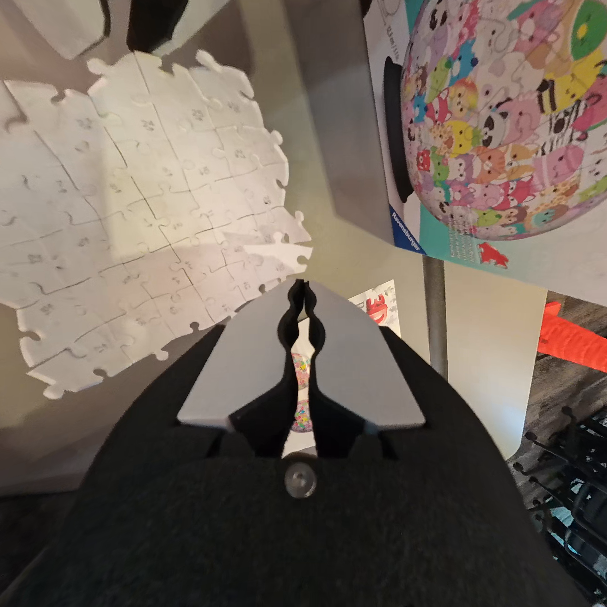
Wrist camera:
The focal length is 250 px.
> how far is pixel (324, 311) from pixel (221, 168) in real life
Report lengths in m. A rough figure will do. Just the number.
0.10
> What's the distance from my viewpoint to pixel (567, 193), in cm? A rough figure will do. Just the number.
10
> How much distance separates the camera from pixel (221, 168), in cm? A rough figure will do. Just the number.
13
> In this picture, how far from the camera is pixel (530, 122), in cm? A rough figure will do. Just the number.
10
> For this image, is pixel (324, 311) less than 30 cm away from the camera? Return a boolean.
True
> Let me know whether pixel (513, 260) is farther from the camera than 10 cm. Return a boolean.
True
